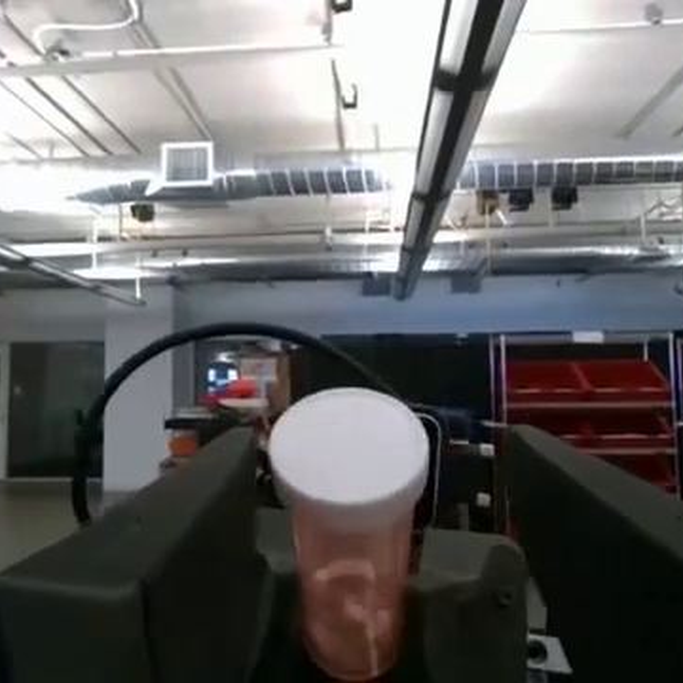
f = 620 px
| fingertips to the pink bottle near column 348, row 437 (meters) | 0.010 |
